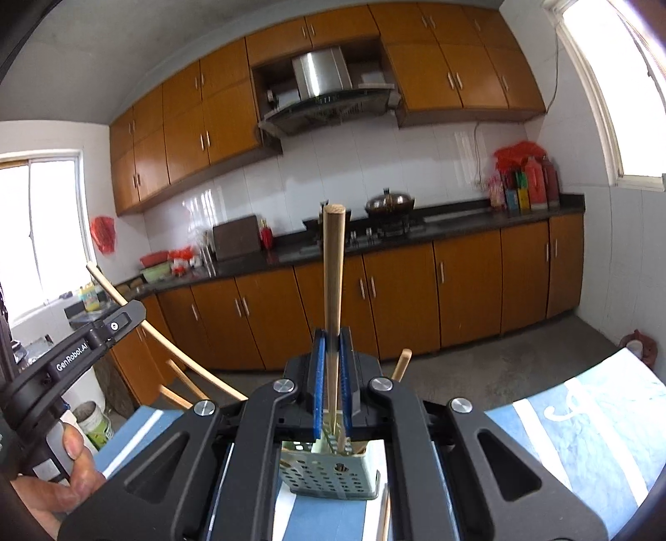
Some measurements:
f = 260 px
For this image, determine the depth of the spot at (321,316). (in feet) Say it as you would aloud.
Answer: Five feet.
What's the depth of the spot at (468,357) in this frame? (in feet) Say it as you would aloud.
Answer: Four feet.
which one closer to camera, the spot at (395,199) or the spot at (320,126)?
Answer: The spot at (395,199).
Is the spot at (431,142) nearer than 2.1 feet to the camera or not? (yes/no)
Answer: No.
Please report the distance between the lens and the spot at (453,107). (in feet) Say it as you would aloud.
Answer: Four feet.
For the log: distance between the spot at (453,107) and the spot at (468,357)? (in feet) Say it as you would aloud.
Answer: Five feet.
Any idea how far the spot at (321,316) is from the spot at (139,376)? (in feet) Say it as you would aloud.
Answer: Four feet.
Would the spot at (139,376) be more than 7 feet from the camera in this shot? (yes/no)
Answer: No.
